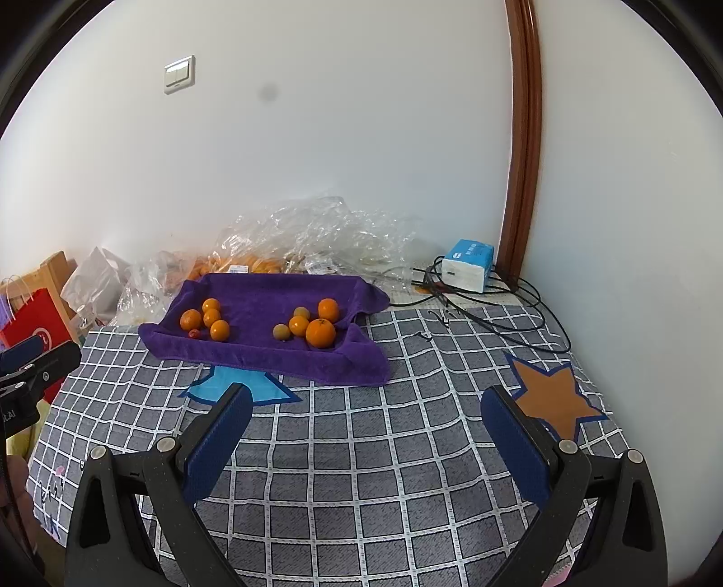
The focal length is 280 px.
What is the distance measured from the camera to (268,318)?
44.9cm

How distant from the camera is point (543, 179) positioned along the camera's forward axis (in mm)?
487

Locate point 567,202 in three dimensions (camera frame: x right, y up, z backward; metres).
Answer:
(0.398, 0.208, -0.419)

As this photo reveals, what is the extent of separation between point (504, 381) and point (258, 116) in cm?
67.5

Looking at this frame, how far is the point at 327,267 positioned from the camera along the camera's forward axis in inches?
21.12

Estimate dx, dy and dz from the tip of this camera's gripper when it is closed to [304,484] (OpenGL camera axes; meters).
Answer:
(-0.062, -0.135, -0.098)

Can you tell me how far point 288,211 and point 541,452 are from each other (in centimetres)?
61.0

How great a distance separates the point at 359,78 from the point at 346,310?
0.487 m

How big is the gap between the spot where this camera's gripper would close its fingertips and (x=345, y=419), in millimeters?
193

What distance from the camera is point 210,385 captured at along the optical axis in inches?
12.93

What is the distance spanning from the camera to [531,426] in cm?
7.5

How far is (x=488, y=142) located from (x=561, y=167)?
18.4 cm

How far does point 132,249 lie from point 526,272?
3.575 ft

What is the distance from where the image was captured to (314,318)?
0.451 metres

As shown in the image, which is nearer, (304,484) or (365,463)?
(304,484)

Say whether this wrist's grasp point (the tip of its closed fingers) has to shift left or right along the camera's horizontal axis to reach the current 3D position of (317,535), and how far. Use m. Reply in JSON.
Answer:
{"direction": "left", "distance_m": 0.045}

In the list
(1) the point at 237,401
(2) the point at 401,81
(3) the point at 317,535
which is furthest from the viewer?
(2) the point at 401,81

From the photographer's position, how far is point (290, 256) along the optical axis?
568 mm

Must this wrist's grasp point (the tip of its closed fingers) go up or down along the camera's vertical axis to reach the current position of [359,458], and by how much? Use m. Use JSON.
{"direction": "down", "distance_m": 0.118}

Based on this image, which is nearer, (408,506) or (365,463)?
(408,506)

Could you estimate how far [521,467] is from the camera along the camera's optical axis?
0.069 meters

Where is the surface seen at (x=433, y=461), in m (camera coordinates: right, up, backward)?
(0.067, -0.156, -0.247)

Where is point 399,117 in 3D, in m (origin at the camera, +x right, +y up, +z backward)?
(0.069, 0.407, -0.493)

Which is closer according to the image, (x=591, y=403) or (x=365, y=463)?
(x=365, y=463)

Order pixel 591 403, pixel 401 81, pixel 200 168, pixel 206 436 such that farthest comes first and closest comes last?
pixel 200 168
pixel 401 81
pixel 591 403
pixel 206 436

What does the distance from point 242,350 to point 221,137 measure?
0.490 metres

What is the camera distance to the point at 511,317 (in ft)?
1.496
